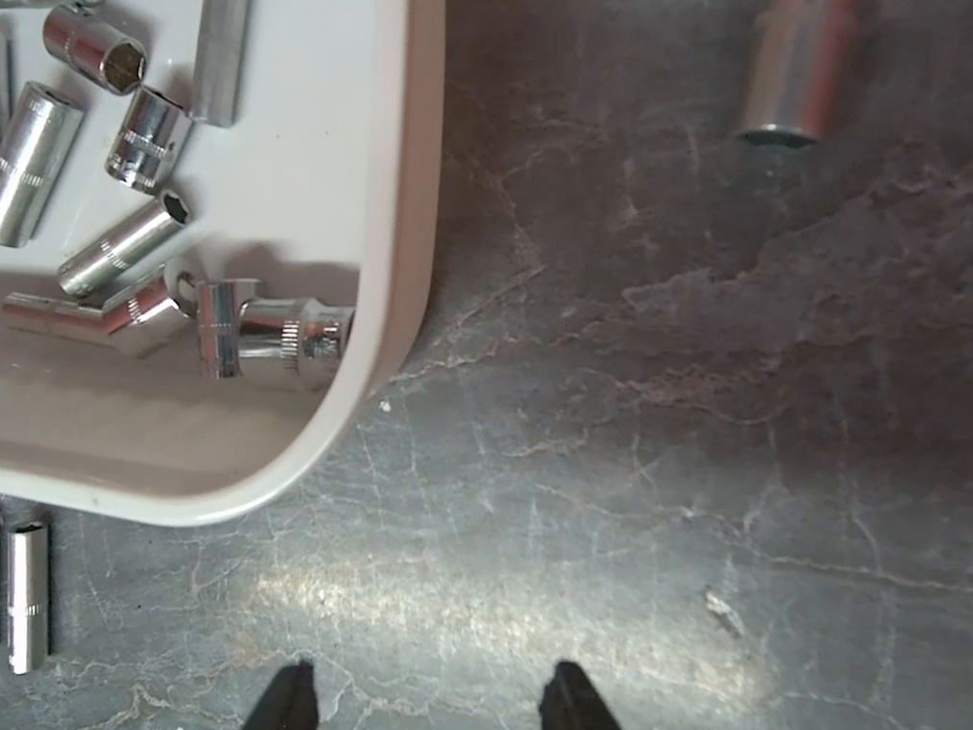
1. Reading the camera's view from left to right, is the gripper reached after the short socket at pixel (87, 43)?
yes
2. Would a rule saying the gripper must be to the left of the short socket at pixel (87, 43), in the camera's view, be satisfied?
no
3. In a horizontally flipped print of this photo, which half, left or right, should you tell a friend to check for the longer silver socket at pixel (29, 160)?
right
4. If the camera had to face away from the longer silver socket at pixel (29, 160), which way would it rotate, right or left?
right
